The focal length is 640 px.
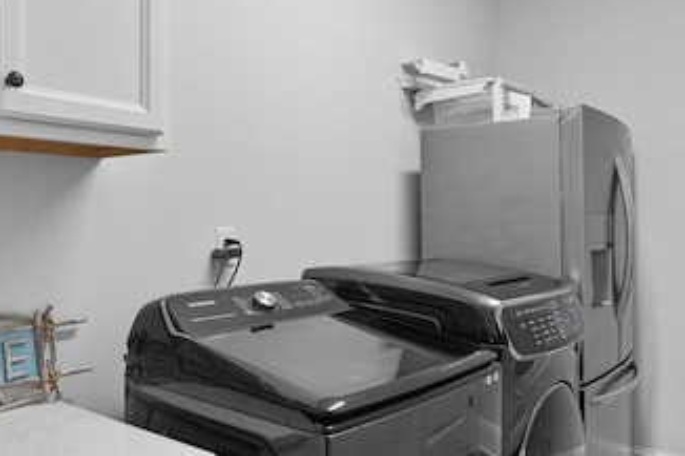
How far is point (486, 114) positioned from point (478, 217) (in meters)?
0.56

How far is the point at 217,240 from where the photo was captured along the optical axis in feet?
6.96

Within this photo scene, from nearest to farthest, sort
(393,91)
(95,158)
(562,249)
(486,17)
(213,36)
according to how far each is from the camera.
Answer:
(95,158) → (213,36) → (562,249) → (393,91) → (486,17)

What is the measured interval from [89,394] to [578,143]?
1.95m

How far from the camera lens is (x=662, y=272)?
325cm

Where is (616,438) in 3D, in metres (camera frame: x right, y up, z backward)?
(1.20, -0.92, -2.80)

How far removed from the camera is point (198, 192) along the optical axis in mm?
2070

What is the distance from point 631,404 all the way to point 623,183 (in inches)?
41.4

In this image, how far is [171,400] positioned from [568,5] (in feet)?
10.2

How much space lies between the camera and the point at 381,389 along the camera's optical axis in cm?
136

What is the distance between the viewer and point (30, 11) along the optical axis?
1315 mm

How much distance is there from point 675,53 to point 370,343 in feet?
8.23

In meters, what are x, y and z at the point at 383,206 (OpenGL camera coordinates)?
(0.19, 0.10, -2.94)

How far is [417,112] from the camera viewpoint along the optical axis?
3.15 metres

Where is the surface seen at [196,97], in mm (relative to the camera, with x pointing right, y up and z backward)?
(-471, 422, -2070)

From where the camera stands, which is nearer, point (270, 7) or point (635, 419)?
point (270, 7)

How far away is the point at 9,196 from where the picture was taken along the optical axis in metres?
1.59

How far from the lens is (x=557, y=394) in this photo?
2086mm

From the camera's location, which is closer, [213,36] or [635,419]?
[213,36]

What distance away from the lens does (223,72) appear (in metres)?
2.16

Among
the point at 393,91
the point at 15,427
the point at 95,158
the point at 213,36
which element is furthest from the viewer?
the point at 393,91

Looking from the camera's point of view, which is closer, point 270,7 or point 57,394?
point 57,394

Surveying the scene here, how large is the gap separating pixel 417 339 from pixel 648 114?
2217 mm
